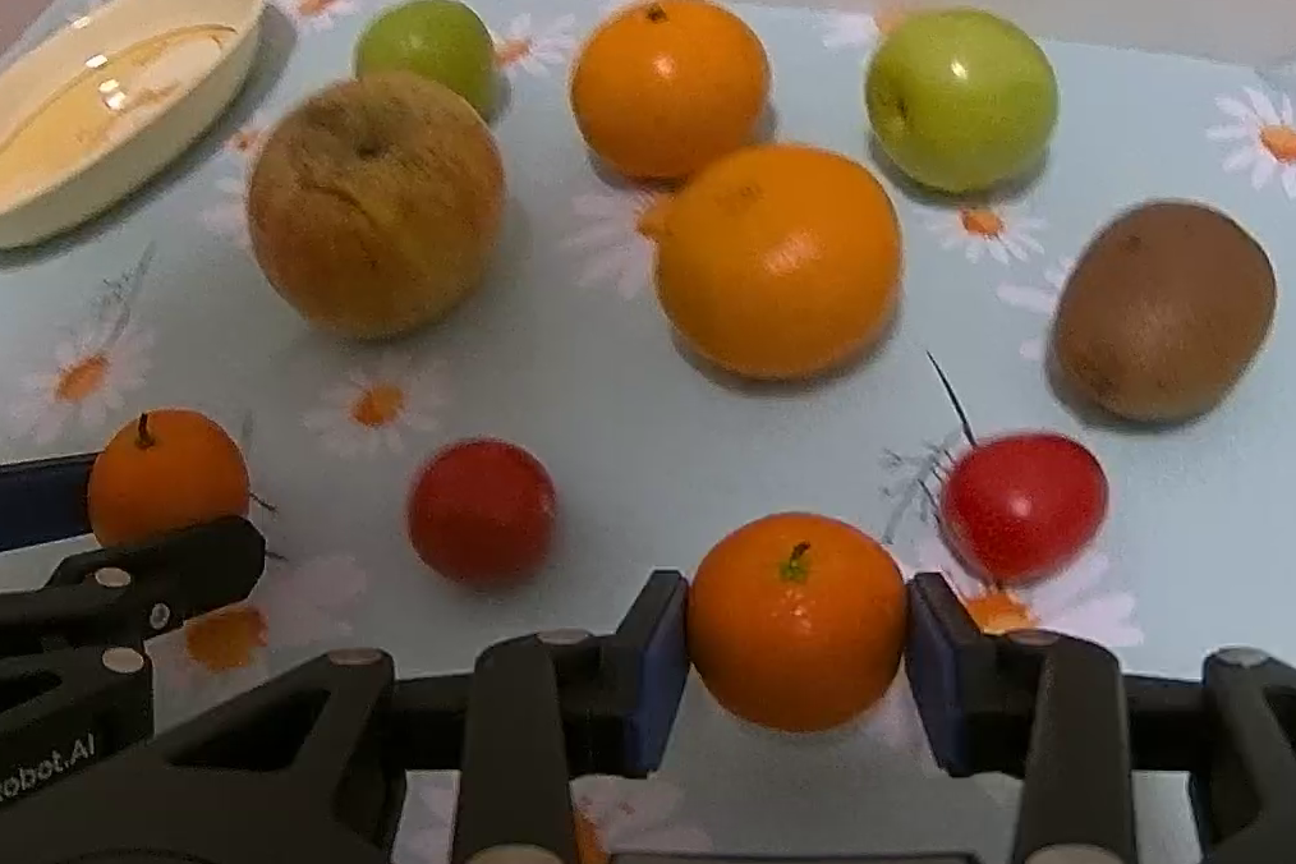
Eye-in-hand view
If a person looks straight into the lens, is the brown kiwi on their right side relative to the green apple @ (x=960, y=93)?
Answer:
No
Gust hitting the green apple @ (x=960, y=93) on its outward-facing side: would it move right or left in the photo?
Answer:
Left
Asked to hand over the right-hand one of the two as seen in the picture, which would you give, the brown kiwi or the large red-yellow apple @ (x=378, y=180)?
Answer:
The brown kiwi
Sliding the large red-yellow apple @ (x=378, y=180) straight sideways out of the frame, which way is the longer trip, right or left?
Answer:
Right
